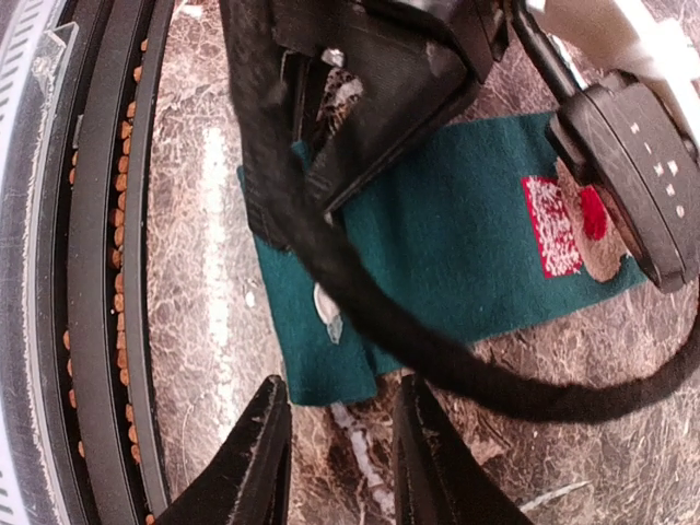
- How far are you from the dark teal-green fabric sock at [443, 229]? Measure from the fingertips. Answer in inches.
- 3.0 inches
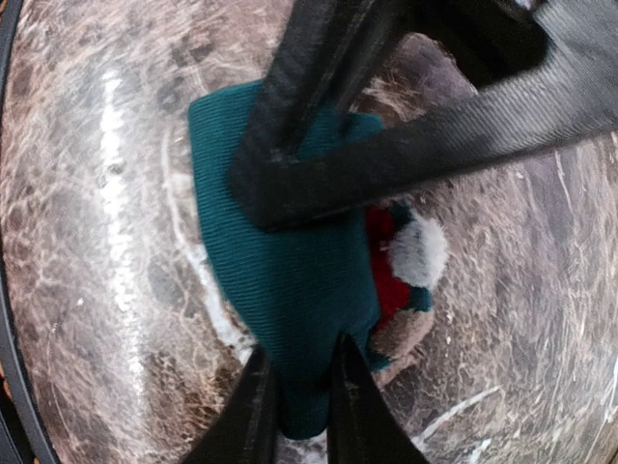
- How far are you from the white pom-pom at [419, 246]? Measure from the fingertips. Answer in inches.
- 1.7 inches
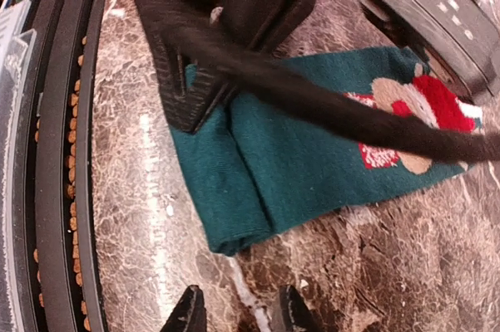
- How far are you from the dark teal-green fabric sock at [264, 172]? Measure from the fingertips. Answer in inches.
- 2.3 inches
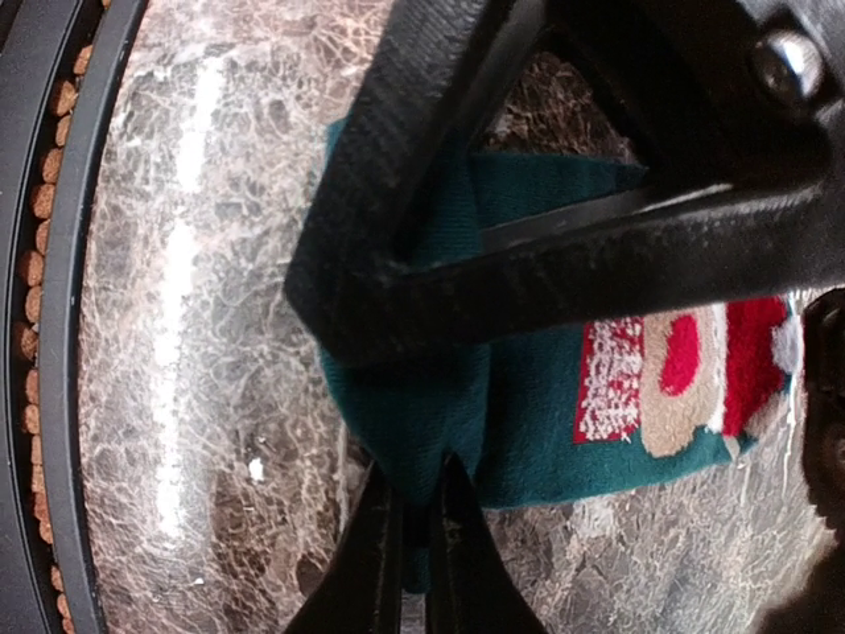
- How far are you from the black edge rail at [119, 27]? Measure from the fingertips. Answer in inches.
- 4.7 inches
